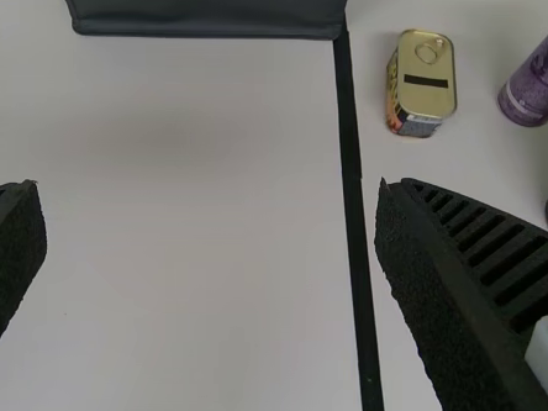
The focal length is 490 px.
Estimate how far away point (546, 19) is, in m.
0.560
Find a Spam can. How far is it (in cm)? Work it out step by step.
Pixel: (421, 69)
Opposite edges: (421, 31), (421, 137)
Apparent span = 137 - 31 = 106 px
Actual span ≈ 10.9 cm
Distance from the camera = focal length * actual span / apparent span = 490 * 10.9 / 106 = 50.4 cm
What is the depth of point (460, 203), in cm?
9.8
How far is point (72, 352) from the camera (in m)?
0.399
